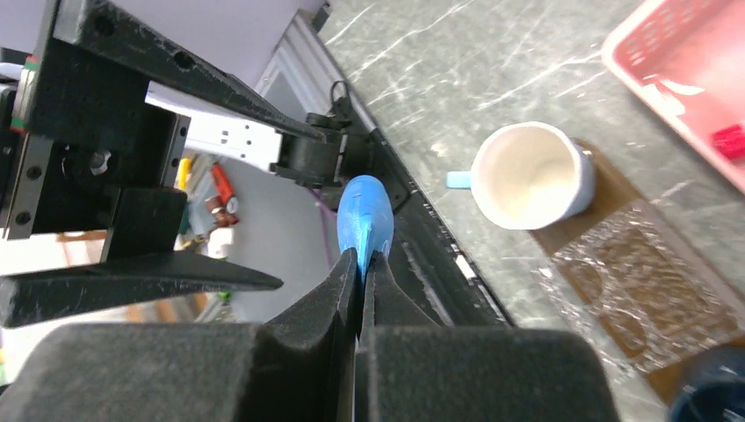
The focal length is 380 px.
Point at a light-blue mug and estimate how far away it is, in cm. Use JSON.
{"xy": [529, 180], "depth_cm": 37.5}
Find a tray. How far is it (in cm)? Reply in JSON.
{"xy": [674, 50], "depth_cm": 33.8}
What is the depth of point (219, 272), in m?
0.21
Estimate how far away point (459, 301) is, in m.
0.48
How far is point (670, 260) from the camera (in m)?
0.30
